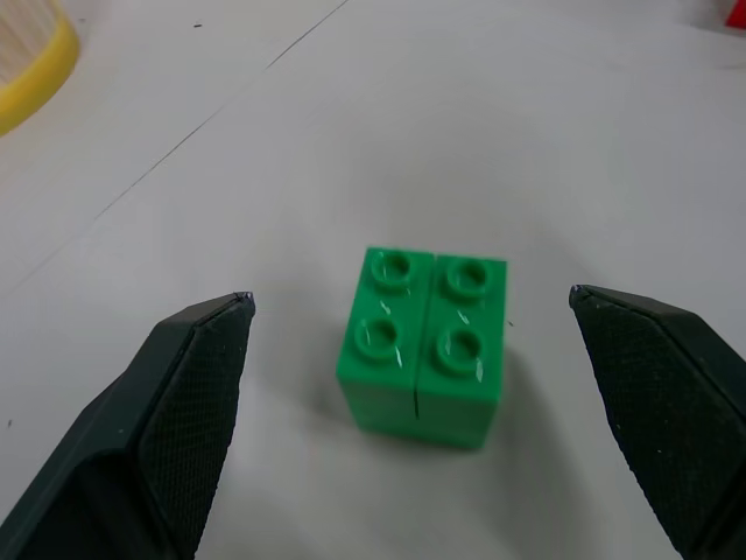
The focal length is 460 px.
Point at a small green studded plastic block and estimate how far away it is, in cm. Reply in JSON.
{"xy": [421, 358], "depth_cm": 8.8}
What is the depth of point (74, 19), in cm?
28.4
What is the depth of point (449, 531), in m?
0.098
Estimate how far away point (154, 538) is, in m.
0.061
